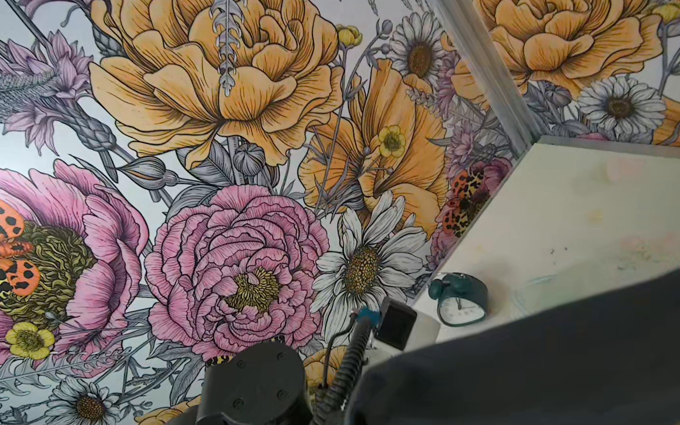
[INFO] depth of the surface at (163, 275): 21 inches
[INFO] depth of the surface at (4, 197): 17 inches
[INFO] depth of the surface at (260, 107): 21 inches
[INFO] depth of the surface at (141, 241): 20 inches
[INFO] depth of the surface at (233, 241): 23 inches
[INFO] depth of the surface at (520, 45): 23 inches
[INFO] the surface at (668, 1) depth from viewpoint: 15 inches
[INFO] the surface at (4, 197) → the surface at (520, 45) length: 32 inches
